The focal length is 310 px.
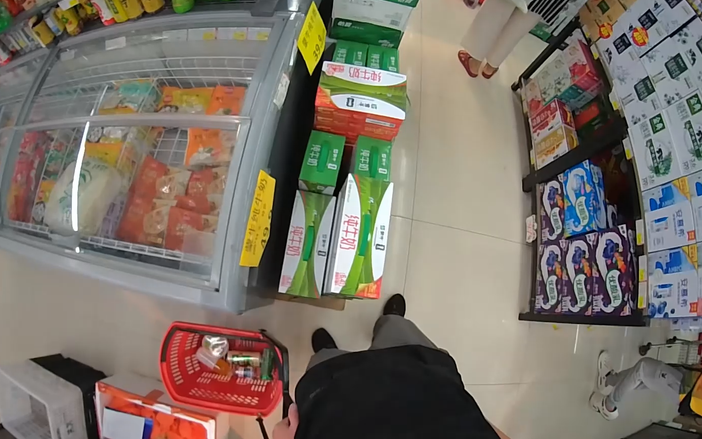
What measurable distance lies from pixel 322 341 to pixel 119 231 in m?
0.969

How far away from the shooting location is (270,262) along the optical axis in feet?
3.506

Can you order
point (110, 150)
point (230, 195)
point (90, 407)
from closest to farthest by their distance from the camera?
1. point (230, 195)
2. point (110, 150)
3. point (90, 407)

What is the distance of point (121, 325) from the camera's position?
1225 mm

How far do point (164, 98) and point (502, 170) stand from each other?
5.628 ft

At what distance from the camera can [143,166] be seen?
0.909m

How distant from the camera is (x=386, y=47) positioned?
103.9 cm

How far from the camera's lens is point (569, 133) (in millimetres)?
1339

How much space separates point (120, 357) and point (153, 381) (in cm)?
24.3

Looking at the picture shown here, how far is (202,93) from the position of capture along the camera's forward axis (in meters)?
0.973

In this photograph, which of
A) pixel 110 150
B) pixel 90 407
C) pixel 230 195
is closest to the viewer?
pixel 230 195

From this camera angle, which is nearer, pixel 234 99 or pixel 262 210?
pixel 262 210

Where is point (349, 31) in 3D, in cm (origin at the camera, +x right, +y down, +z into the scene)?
(-0.2, -69.4, 99.4)

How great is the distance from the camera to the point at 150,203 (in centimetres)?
86.1

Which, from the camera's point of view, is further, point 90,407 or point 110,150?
point 90,407

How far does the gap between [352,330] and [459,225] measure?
74.3 centimetres

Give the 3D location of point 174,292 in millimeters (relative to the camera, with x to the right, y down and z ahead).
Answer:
(-403, 157, 615)

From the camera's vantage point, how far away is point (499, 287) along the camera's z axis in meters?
1.503

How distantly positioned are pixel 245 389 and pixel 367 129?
1.071 meters

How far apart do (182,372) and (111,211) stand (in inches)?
26.97

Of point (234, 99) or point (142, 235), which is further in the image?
point (234, 99)

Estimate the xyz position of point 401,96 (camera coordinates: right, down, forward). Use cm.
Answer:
(15.7, -38.2, 90.3)

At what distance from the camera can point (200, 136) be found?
0.928 meters
